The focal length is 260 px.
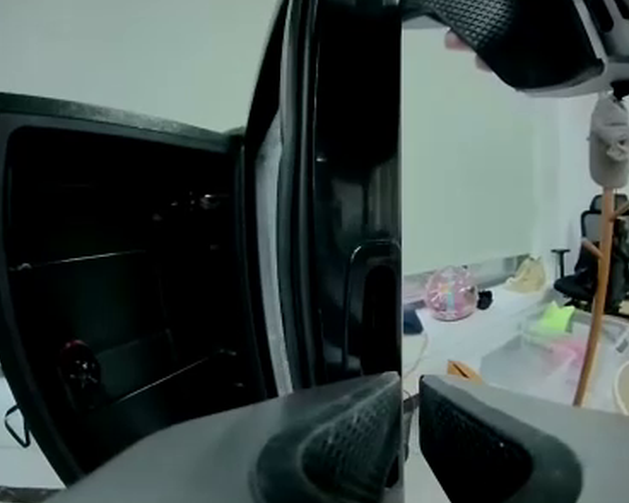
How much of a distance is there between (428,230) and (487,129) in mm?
841

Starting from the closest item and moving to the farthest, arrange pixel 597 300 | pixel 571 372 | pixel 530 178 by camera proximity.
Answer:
pixel 597 300 < pixel 571 372 < pixel 530 178

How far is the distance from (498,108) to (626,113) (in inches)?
50.95

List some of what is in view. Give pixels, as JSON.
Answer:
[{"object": "fridge door", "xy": [339, 154]}]

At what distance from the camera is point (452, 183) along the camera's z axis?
1227 millimetres

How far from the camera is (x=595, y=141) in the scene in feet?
1.20

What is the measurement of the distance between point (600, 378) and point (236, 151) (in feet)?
5.09

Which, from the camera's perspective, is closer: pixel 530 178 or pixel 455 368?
pixel 455 368

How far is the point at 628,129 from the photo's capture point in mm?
273

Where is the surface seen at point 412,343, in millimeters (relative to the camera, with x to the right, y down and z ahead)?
(400, 401, 1017)

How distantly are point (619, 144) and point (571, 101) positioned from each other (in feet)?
7.69

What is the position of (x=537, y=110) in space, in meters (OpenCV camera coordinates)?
(1.763, -1.232, 1.438)

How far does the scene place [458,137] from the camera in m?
1.21

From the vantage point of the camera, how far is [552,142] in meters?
1.47

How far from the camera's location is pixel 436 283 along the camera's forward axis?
1143 mm

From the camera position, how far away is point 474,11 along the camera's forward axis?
6.7 centimetres

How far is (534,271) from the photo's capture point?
1339 mm

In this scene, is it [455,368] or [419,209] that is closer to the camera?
[455,368]
